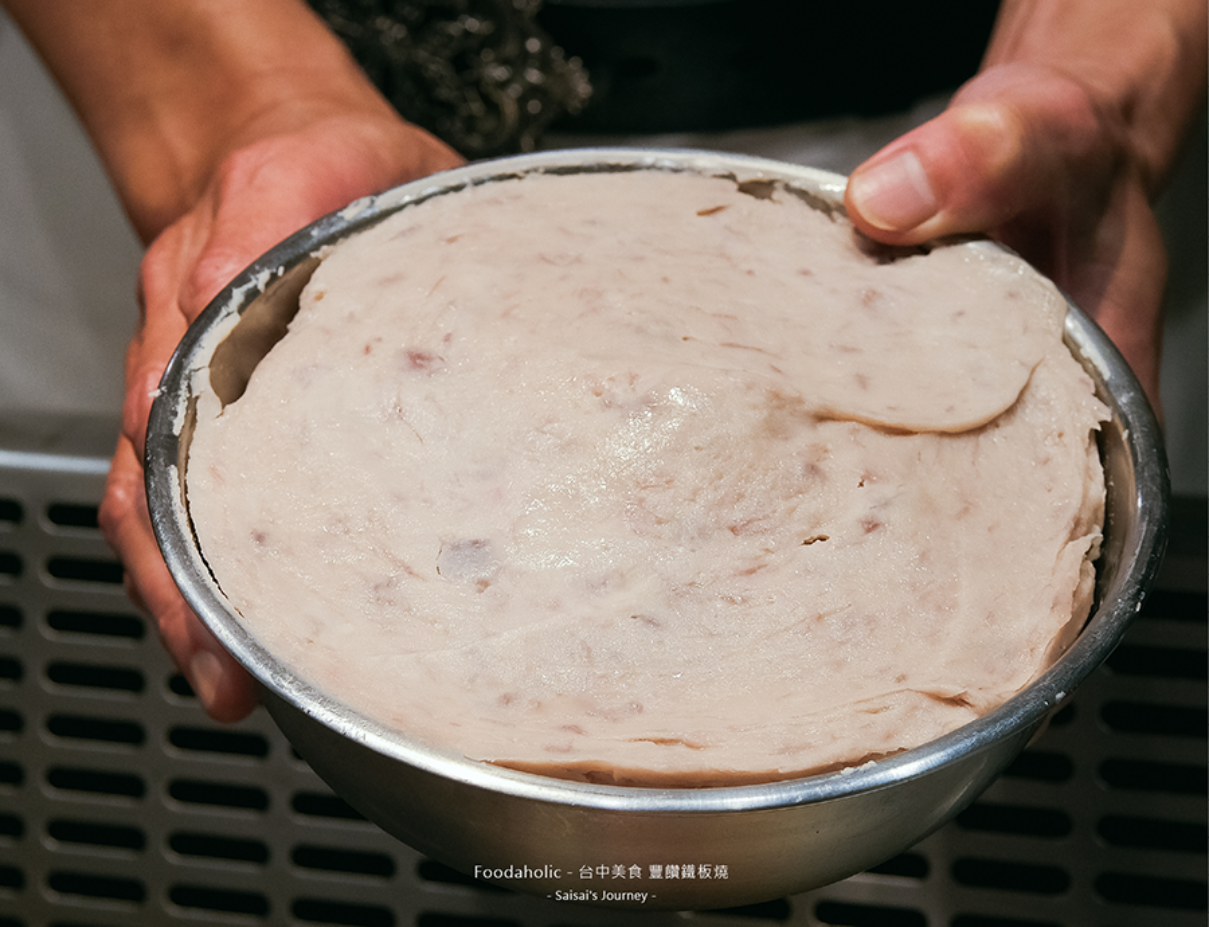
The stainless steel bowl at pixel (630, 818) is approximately 22 cm in width.
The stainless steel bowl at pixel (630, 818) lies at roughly 36 cm from the camera.
